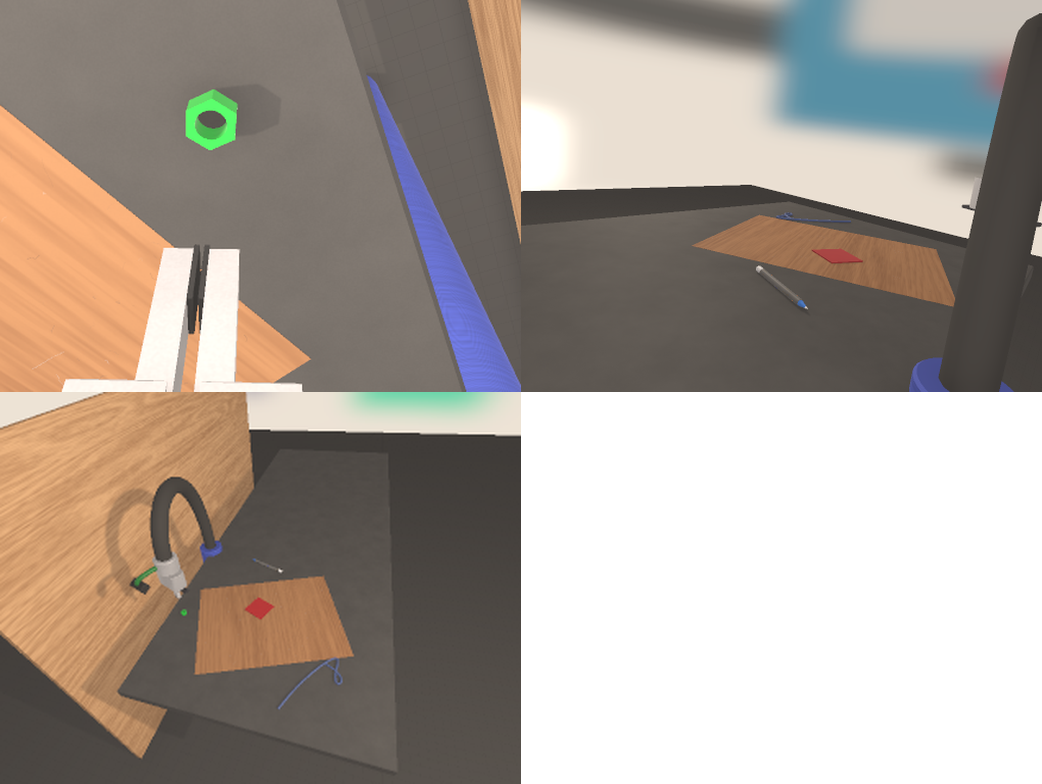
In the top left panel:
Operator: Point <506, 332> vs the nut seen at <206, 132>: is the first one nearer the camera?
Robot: nope
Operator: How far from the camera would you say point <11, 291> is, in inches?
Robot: around 9.2 in
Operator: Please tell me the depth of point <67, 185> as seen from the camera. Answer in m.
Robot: around 0.208 m
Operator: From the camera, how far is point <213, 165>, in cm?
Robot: around 20.3 cm
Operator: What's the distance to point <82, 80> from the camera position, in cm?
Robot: around 18.6 cm
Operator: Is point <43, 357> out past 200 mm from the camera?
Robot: yep
